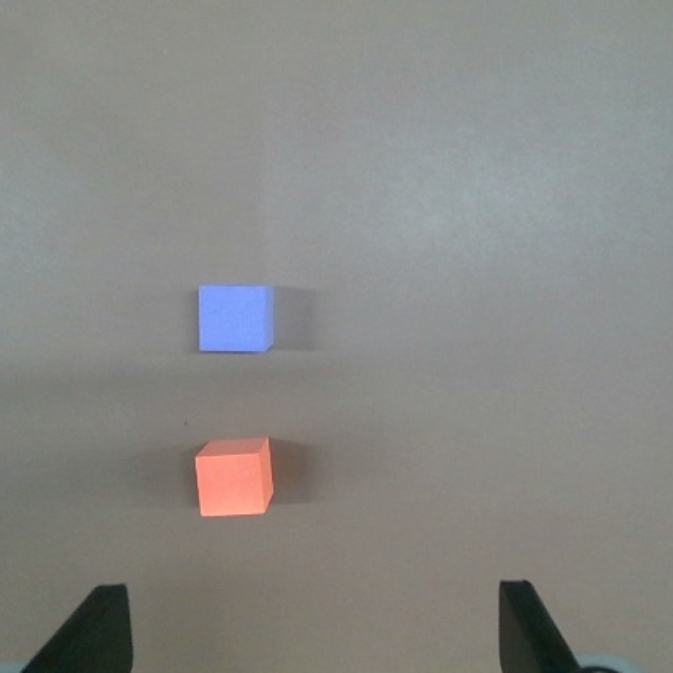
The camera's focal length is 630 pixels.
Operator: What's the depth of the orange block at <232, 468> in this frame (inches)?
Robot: Approximately 23.7in.
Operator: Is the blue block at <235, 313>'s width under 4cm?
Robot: no
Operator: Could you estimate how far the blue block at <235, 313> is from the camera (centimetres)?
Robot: It's about 56.9cm away.
